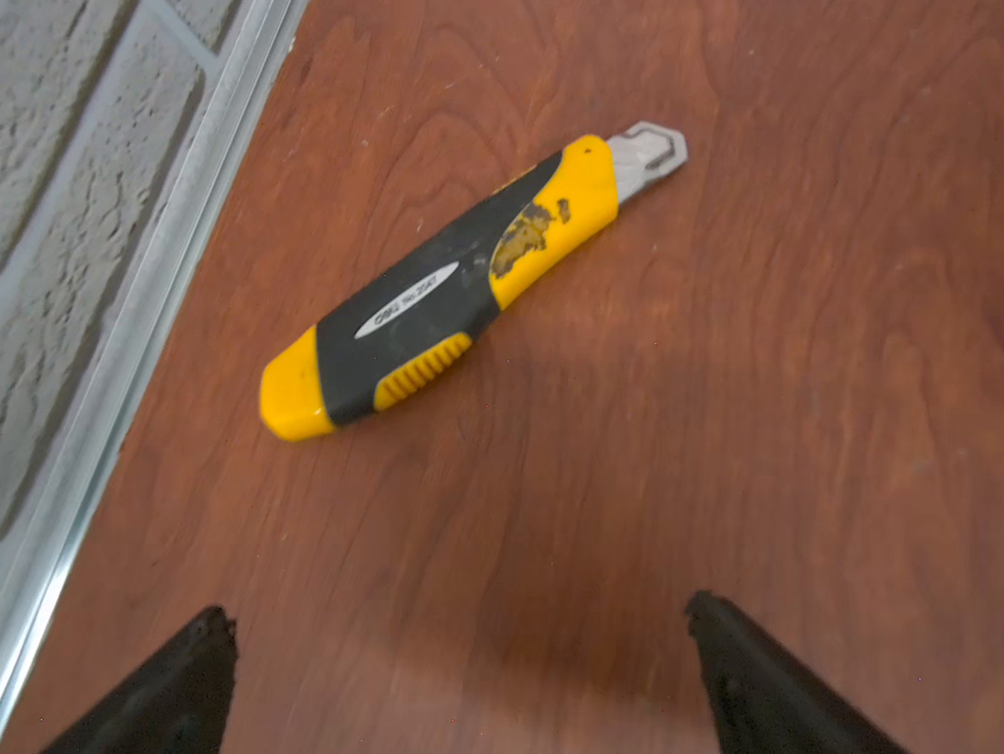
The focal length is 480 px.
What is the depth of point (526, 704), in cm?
13.2
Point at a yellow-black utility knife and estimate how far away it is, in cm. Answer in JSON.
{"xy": [411, 322], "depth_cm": 14.8}
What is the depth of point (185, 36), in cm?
26.3
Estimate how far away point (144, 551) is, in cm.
17.5
